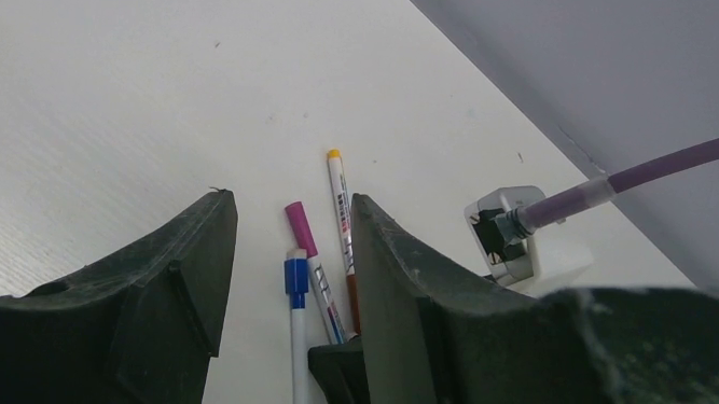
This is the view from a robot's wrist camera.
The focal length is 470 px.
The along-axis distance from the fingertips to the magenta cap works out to 101 mm.
